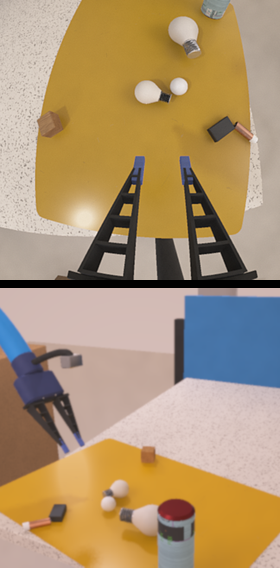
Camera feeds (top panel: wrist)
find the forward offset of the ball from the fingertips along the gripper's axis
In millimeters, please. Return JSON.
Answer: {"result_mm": 120}
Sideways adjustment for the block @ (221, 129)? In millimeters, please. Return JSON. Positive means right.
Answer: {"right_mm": 95}
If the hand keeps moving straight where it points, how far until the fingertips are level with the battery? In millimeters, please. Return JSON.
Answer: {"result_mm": 90}
